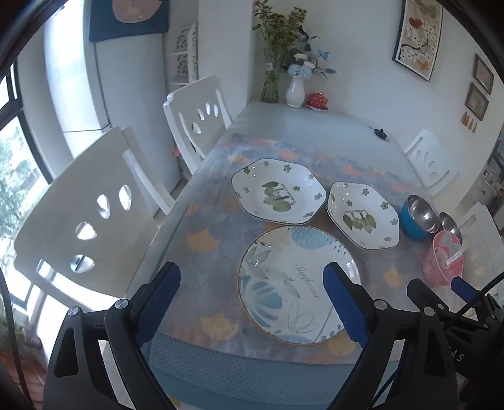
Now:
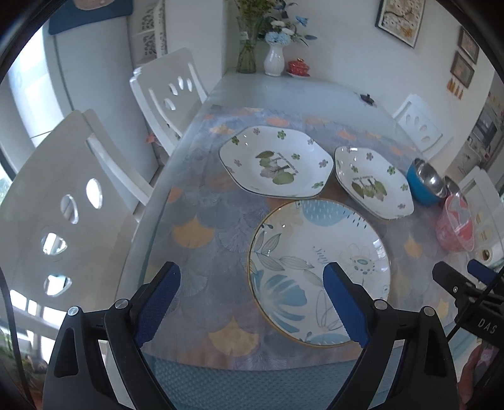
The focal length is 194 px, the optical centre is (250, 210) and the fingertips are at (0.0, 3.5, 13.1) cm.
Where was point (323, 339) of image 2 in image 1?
[289, 338]
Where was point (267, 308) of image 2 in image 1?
[249, 306]
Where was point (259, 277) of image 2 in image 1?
[246, 281]
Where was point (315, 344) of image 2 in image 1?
[282, 340]
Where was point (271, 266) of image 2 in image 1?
[258, 273]
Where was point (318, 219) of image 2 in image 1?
[304, 242]
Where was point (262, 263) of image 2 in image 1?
[250, 271]
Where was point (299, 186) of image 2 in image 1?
[292, 214]
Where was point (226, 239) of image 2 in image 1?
[227, 249]
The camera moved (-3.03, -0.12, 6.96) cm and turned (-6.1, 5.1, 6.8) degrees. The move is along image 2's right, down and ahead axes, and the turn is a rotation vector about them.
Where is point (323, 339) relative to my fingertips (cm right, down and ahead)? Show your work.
In image 1: (289, 338)
Lens distortion: too large to triangulate
Estimated depth ≈ 16.9 cm
Right of the camera ≈ 8.1 cm
Down from the camera ≈ 14.3 cm
From the fingertips = (right, down, depth) - fingertips = (8.1, 14.3, 16.9) - (0.0, 3.5, 13.1) = (8.1, 10.8, 3.8) cm
Is that point where the fingertips would close? no
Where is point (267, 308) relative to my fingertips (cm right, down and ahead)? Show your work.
In image 1: (249, 306)
Lens distortion: small
With the camera's turn undone = (249, 306) rotated by (6.1, -5.1, -6.8) degrees = (242, 282)
Disparity in y = 282 - 308 = -26 px
Pixels from centre = 282 - 210 = 72 px
Depth = (focal length · move down - pixels from centre · move ahead) / disparity = (194 · (-0.12) - 72 · 6.96) / (-26) = (-23.28 - 501.12) / (-26) = -524.4 / (-26) = 20.2 cm
Right of the camera ≈ 2.0 cm
Down from the camera ≈ 11.3 cm
From the fingertips = (right, down, depth) - fingertips = (2.0, 11.3, 20.2) - (0.0, 3.5, 13.1) = (2.0, 7.8, 7.1) cm
Is that point where the fingertips would close? no
